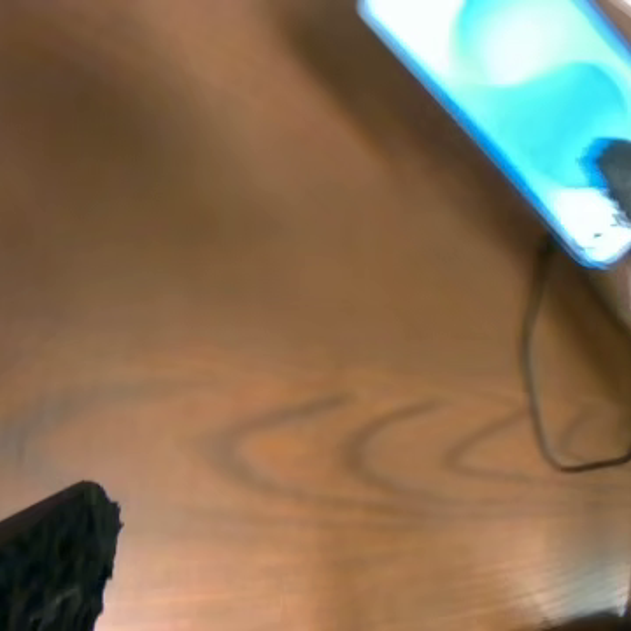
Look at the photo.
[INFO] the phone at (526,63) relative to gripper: Right by 5 cm / up by 6 cm / forward by 19 cm.
